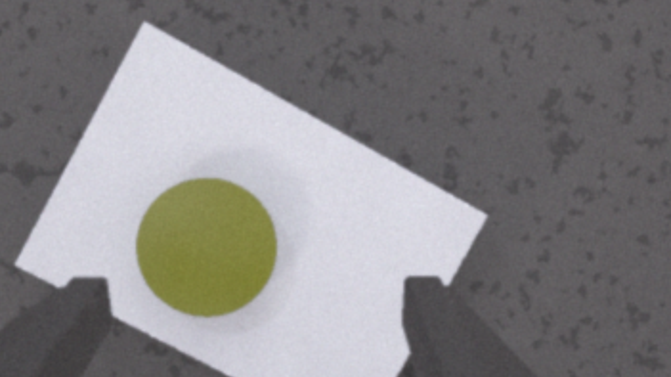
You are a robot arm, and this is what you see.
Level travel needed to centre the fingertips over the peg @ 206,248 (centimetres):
1.5 cm
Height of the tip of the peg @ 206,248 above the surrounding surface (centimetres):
0.6 cm
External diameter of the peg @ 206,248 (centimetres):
3.7 cm
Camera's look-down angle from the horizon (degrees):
84°
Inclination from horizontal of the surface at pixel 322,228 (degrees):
0°
